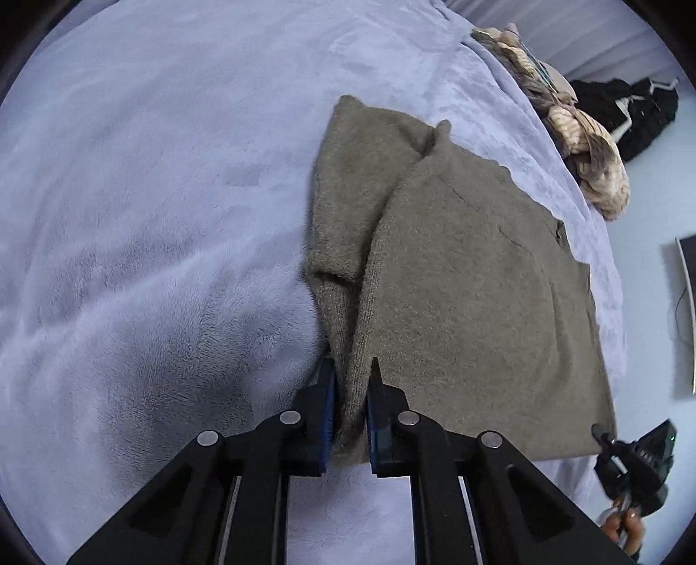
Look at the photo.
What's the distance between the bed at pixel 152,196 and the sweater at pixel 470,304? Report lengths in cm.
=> about 20.7 centimeters
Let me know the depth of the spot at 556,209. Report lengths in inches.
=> about 11.3 inches
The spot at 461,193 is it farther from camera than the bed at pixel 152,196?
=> yes
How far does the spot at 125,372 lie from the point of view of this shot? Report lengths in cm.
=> about 8.5 centimeters
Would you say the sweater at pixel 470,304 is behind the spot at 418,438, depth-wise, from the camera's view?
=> yes
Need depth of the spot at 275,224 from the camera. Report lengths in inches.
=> about 5.2 inches
